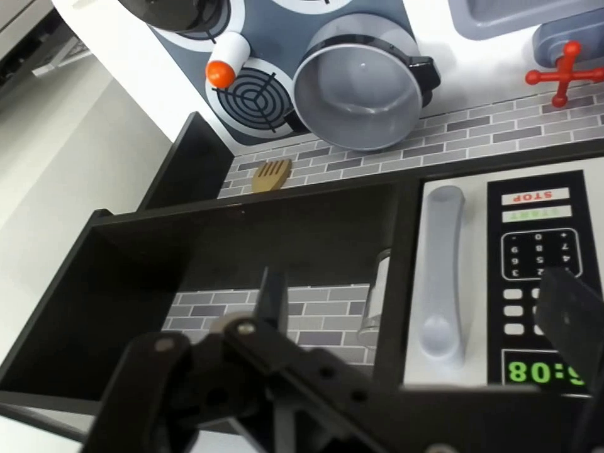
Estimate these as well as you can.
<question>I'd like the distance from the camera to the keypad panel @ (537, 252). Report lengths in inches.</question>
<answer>Approx. 8.7 inches</answer>
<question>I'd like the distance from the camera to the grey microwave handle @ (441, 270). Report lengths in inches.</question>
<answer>Approx. 8.4 inches</answer>
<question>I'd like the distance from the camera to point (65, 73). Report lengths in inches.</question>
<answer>Approx. 40.8 inches</answer>
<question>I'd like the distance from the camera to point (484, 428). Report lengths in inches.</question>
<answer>Approx. 3.3 inches</answer>
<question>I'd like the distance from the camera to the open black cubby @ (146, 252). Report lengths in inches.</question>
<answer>Approx. 18.2 inches</answer>
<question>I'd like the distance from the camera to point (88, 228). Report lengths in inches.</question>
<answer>Approx. 17.5 inches</answer>
